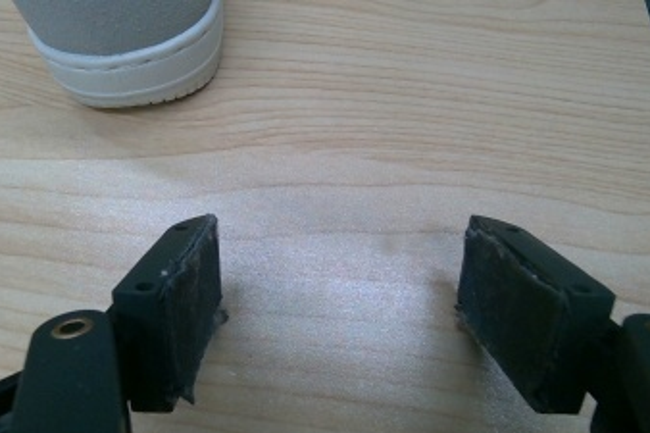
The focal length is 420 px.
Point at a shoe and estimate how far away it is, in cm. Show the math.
Position in the image: (129, 50)
Endpoints: (41, 53), (220, 53)
Size in pixels = 220 - 41 = 179 px
Actual size ≈ 5.2 cm
Distance = focal length × actual size / size in pixels = 420 × 5.2 / 179 = 12.2 cm
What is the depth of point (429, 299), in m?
0.108
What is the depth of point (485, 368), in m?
0.100
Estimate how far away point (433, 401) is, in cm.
9.7
